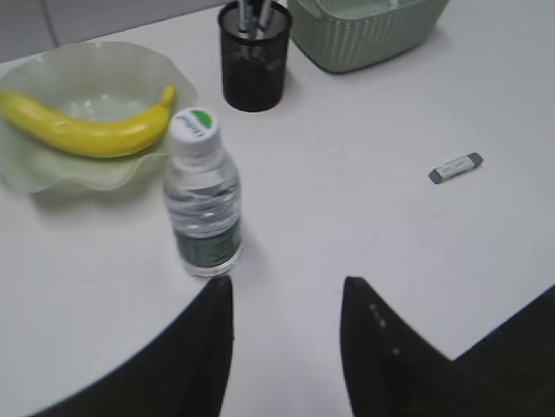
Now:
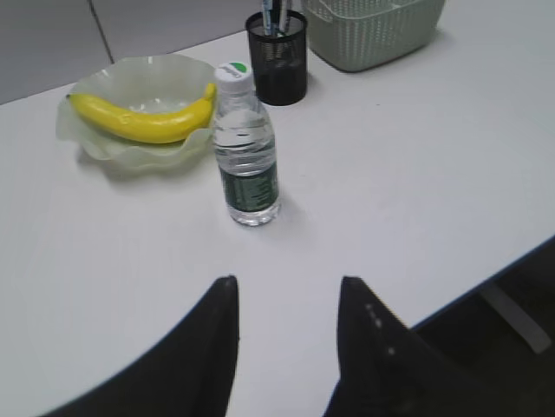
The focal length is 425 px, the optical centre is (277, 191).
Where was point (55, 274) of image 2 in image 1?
out of view
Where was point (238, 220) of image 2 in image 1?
[190, 271]
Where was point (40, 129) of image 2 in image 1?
out of view
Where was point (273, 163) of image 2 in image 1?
[236, 221]
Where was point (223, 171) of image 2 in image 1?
[175, 229]
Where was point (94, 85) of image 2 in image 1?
[22, 78]
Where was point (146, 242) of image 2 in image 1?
[79, 296]
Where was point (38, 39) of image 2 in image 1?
out of view
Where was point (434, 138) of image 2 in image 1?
[424, 169]
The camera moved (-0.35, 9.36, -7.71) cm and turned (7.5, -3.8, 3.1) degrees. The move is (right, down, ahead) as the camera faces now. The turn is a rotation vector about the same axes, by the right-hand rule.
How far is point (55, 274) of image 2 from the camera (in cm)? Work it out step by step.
In image 1: out of view, so can't triangulate
Depth ≈ 42.1 cm
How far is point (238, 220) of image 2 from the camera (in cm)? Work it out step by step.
In image 1: (190, 271)
Lens distortion: small
Corrected for the turn = (190, 271) rotated by (-7.5, 3.8, -3.1) degrees = (223, 333)
Disparity in y = 333 - 220 = 113 px
Pixels from centre = 333 - 191 = 142 px
Depth = (focal length × move down - pixels from centre × move ahead) / disparity = (425 × 9.36 - 142 × (-7.71)) / 113 = (3978 - (-1094.82)) / 113 = 5072.82 / 113 = 44.9 cm
